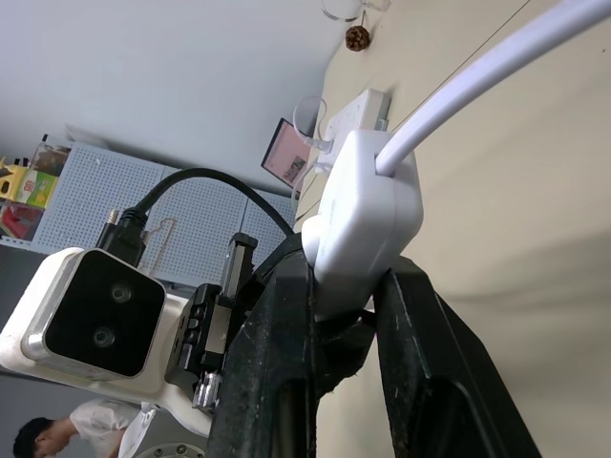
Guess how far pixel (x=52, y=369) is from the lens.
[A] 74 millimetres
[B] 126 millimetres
[B]
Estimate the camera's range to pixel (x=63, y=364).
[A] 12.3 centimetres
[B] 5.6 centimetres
[A]
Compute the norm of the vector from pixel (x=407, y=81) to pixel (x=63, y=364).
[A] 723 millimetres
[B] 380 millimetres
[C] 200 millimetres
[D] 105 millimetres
[B]
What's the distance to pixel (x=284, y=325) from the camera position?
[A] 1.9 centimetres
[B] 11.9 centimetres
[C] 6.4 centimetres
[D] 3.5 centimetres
[C]
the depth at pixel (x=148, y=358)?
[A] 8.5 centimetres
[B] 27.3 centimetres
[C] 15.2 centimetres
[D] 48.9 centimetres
[C]
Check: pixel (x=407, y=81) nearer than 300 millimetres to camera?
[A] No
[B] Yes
[A]
